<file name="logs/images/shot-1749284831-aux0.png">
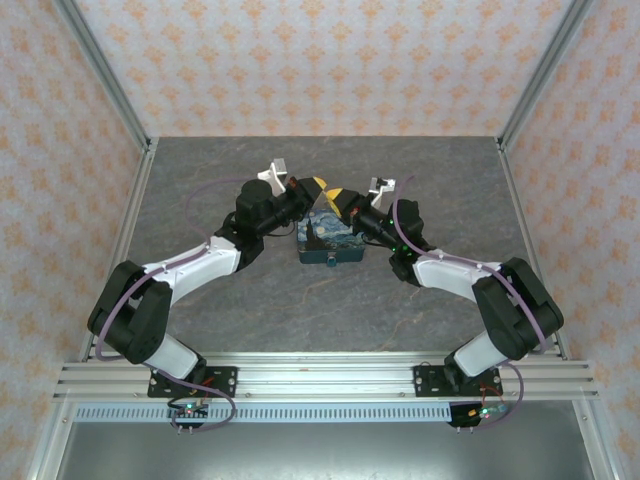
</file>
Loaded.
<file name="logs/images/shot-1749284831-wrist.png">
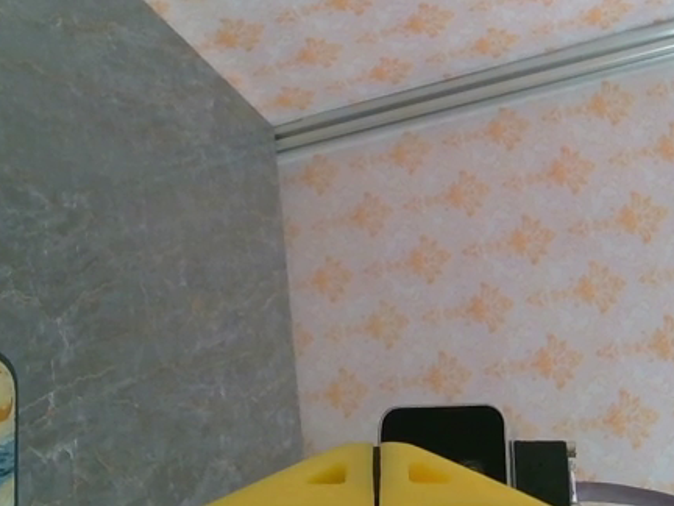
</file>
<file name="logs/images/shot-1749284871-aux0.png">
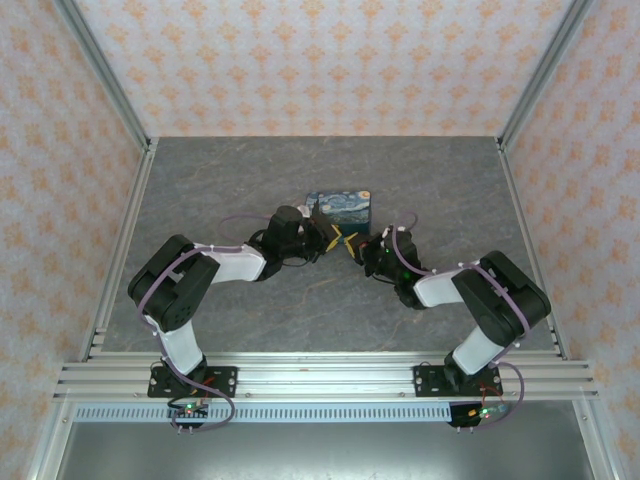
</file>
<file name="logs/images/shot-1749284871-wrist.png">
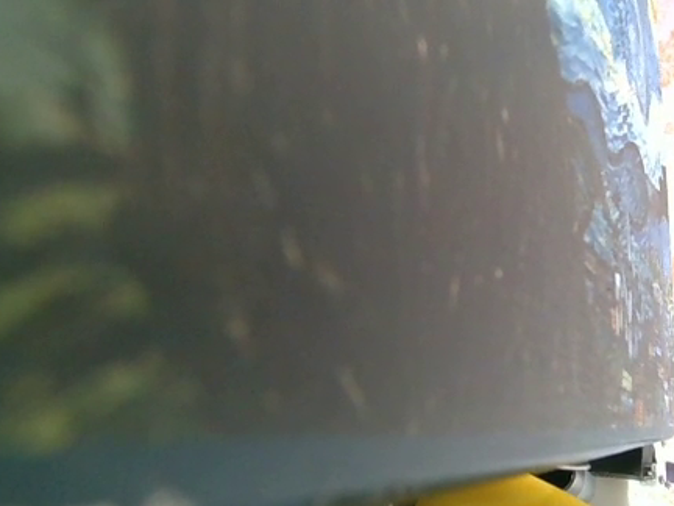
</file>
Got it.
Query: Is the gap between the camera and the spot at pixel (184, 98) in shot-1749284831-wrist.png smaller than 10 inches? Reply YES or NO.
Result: NO
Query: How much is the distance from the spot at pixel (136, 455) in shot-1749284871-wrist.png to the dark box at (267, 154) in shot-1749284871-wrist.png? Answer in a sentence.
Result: The spot at pixel (136, 455) in shot-1749284871-wrist.png and the dark box at (267, 154) in shot-1749284871-wrist.png are 0.8 inches apart.
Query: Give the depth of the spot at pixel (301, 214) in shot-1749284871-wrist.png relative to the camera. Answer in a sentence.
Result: The spot at pixel (301, 214) in shot-1749284871-wrist.png sits 1.7 inches from the camera.
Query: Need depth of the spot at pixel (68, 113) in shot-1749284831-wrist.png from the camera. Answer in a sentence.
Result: The camera depth at the spot at pixel (68, 113) in shot-1749284831-wrist.png is 16.5 inches.
